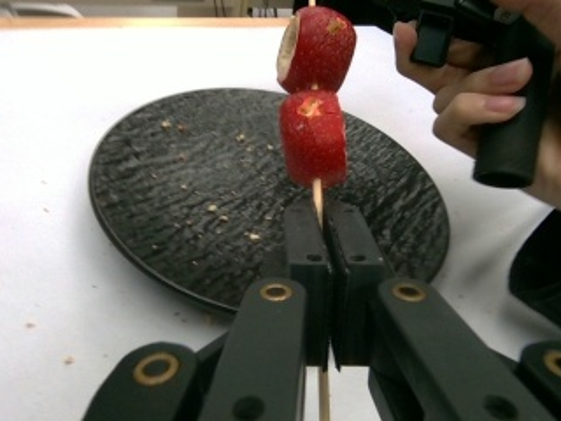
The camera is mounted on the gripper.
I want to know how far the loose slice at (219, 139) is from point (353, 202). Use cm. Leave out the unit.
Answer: no loose slice in this image
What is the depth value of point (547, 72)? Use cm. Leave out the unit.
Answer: 16.7
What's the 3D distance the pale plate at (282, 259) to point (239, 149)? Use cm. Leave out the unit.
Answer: no pale plate visible
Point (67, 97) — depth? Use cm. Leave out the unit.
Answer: 28.4
